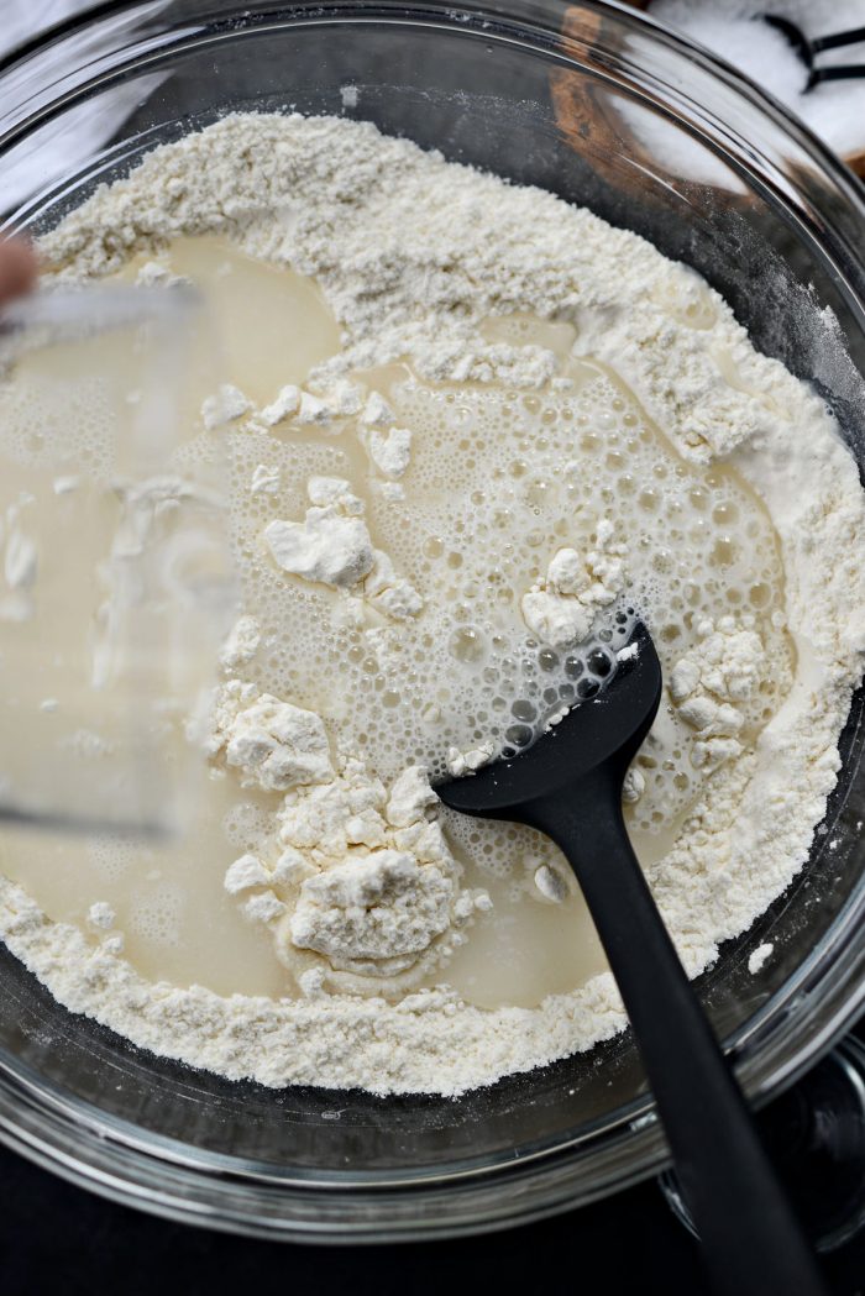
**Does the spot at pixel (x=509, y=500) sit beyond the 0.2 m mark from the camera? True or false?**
True

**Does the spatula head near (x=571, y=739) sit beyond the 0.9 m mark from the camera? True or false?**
False

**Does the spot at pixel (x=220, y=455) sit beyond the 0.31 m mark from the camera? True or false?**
True

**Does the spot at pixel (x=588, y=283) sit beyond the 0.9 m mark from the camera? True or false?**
False

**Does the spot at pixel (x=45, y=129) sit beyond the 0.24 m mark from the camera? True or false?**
True

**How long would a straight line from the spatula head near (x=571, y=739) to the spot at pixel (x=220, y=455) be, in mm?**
127

